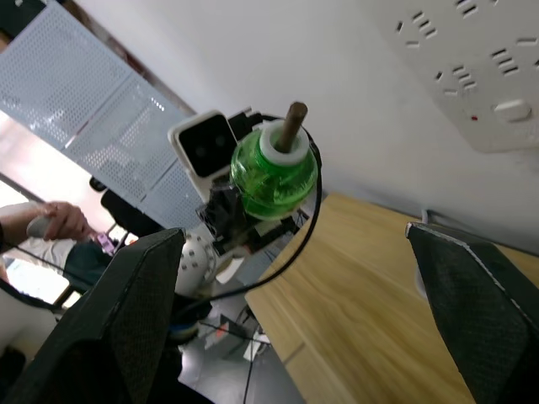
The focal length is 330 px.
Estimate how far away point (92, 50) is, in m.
1.210
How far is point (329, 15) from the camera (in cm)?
29.7
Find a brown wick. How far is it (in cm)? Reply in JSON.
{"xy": [298, 109], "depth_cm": 11.1}
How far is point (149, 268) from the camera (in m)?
0.077
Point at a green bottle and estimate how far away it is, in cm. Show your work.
Pixel: (275, 180)
Endpoints: (238, 188), (313, 154)
Apparent span = sqrt((313 - 238)**2 + (188 - 154)**2) = 82 px
Real span ~ 3.8 cm
Distance from the camera = focal length * real span / apparent span = 330 * 3.8 / 82 = 15.3 cm
